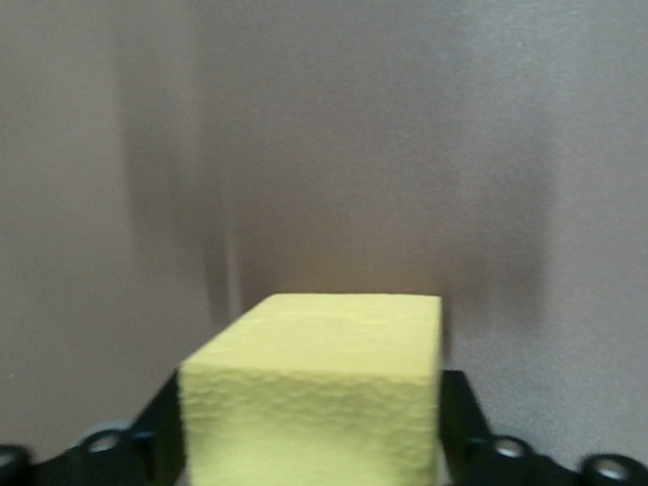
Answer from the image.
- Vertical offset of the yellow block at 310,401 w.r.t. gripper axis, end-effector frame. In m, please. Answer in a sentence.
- The end-effector-frame vertical offset from the gripper line to the yellow block at 310,401 comes out to 0.025 m up.
